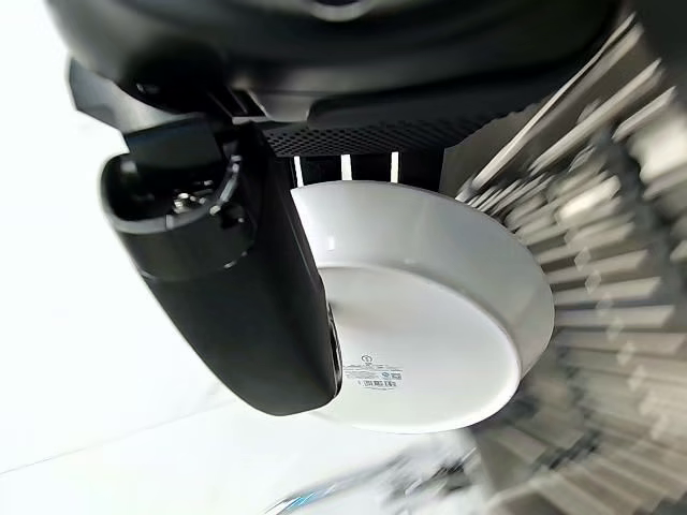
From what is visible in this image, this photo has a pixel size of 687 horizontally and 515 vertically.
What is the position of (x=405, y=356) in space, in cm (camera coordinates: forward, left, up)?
(14.1, -2.7, -3.9)

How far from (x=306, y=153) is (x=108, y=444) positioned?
62.9 centimetres

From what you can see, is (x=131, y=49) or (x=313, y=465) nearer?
(x=131, y=49)

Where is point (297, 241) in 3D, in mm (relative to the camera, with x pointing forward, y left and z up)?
(63, 9, 5)

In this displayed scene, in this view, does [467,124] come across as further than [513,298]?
No

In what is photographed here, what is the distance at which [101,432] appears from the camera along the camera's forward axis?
0.503 metres

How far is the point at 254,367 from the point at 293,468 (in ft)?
1.742

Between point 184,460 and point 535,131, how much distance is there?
2.003 feet

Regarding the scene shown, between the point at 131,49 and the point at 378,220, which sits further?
the point at 378,220

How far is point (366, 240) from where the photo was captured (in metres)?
0.107

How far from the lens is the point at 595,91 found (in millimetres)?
124

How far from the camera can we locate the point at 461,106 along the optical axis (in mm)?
58

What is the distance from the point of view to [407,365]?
0.146 metres

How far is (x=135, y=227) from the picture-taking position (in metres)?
0.047

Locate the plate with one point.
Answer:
(429, 322)

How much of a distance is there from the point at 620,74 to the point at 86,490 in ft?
2.466

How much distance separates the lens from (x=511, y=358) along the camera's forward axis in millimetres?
128

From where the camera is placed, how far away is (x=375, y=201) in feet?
0.361
